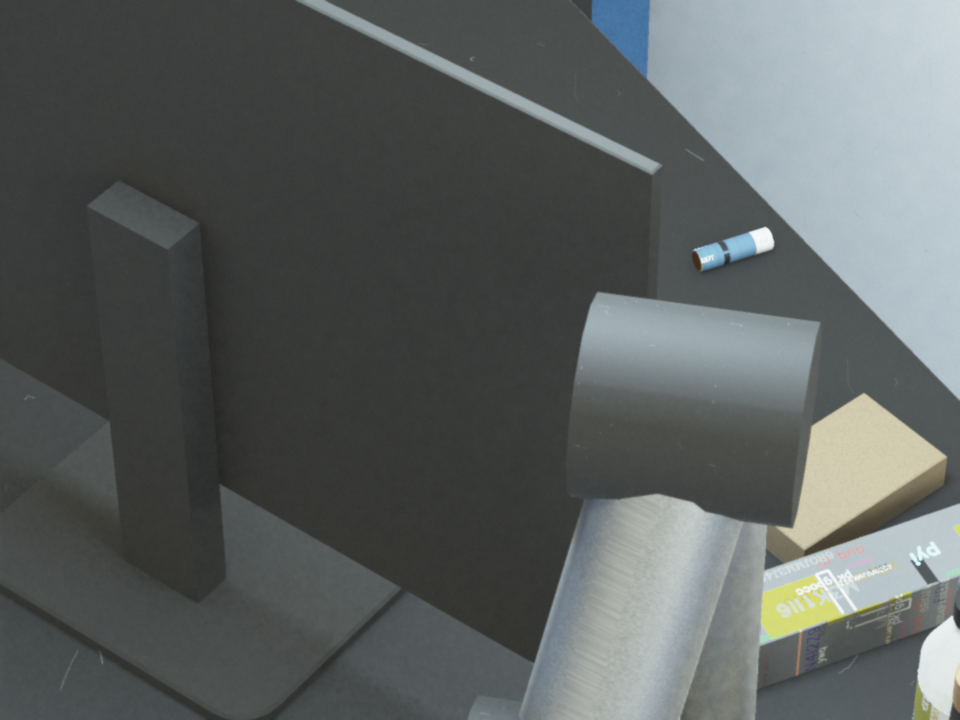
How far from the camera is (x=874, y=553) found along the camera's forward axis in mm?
2010

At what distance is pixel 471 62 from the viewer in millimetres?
2376

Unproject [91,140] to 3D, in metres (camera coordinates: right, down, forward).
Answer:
(-0.201, -0.114, 1.868)

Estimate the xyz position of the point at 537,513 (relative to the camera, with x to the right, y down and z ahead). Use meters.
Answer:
(0.029, 0.077, 1.810)

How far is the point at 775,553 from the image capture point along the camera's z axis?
2.057m

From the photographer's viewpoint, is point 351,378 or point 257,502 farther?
point 257,502

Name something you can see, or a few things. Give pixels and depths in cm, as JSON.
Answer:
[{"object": "box", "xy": [857, 479], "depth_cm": 206.9}]

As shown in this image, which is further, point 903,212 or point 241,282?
point 903,212

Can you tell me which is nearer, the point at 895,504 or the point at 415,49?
the point at 415,49

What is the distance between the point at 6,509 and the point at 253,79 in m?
0.426

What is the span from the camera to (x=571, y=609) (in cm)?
152.9

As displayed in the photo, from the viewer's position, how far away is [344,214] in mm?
1766

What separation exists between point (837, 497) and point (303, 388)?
0.353 meters

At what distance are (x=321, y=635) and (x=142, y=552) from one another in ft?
0.372

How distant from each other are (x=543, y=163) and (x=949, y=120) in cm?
113.3

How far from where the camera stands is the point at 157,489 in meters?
1.977

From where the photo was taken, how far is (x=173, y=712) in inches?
77.88

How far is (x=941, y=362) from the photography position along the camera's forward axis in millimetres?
2876
